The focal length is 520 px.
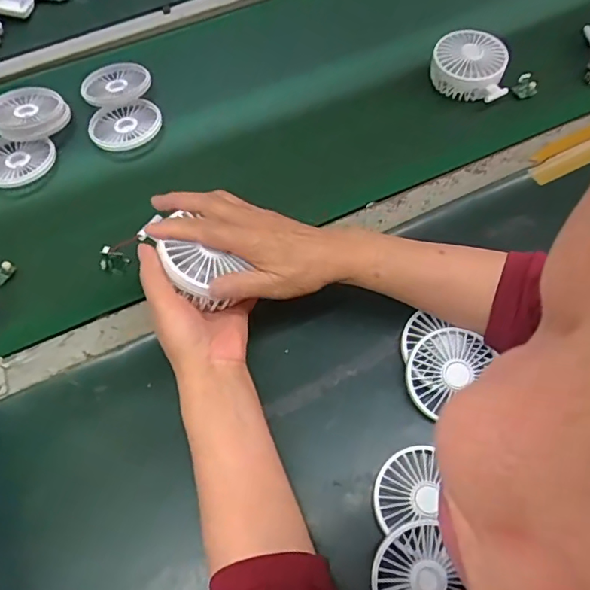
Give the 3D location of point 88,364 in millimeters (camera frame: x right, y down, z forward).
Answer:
(-201, 68, 505)

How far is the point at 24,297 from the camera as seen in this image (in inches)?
22.24

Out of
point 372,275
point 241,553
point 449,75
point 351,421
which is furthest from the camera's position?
point 449,75

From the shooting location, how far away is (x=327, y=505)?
1.483 feet

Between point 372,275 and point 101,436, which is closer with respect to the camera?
point 372,275

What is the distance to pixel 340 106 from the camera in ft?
2.052

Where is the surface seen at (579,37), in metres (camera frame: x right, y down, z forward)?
(0.359, -0.326, 0.650)

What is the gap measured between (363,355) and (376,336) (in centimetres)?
2.4

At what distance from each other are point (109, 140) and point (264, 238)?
32.8 centimetres

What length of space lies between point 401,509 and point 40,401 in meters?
0.347

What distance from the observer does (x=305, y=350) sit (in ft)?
1.669

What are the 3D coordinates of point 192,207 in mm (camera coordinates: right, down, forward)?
(-88, -75, 445)

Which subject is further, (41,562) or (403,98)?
(403,98)

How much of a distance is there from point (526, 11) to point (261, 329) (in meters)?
0.630

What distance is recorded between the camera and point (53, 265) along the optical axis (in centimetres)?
57.9

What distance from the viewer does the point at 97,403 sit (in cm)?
49.5

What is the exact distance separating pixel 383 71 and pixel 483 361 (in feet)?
1.483

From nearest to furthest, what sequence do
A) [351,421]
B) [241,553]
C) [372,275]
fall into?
[241,553] → [372,275] → [351,421]

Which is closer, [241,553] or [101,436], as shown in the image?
[241,553]

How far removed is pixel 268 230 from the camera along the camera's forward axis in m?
0.424

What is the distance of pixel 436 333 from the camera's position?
48.7 cm

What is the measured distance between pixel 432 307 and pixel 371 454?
14.6 cm

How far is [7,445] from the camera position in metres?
0.483
